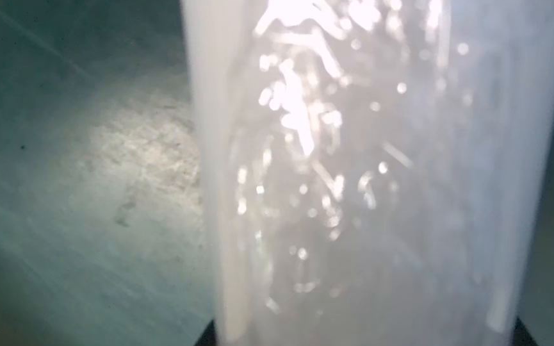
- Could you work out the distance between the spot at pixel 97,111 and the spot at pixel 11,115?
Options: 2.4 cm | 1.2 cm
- 2.4 cm
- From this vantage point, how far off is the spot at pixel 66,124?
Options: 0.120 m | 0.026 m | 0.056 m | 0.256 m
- 0.120 m
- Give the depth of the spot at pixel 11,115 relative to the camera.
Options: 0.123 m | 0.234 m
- 0.123 m
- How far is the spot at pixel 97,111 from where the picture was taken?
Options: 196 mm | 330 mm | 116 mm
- 116 mm
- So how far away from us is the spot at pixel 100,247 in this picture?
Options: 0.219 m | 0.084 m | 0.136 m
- 0.136 m
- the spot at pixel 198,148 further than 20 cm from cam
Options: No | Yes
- No
